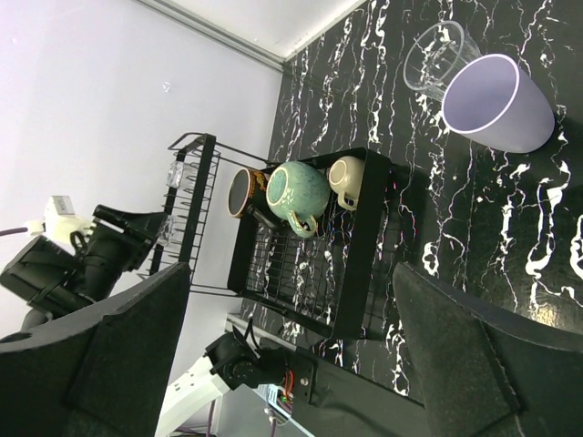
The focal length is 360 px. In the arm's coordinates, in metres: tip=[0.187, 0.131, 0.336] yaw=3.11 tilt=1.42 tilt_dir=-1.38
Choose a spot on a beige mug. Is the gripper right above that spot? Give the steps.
Beige mug: at (344, 177)
Going straight down, the gripper lands: right of the picture
Error right in the picture: about -0.215 m
Error up in the picture: about 0.241 m
Picture right, in the arm's axes = (cos(yaw), sin(yaw)) = (cos(3.11), sin(3.11)) = (-1.000, 0.032)
Picture up, in the arm's axes = (-sin(yaw), cos(yaw)) = (-0.032, -1.000)
Move = error right * picture right + error up * picture up = -0.215 * (-1.000, 0.032) + 0.241 * (-0.032, -1.000) = (0.207, -0.248) m
New position = tip + move = (0.187, 0.131) + (0.207, -0.248) = (0.394, -0.117) m
Distance to move = sqrt(0.207^2 + (-0.248)^2) = 0.323 m
Lined up (within 0.02 m)? 0.323 >= 0.02, so no
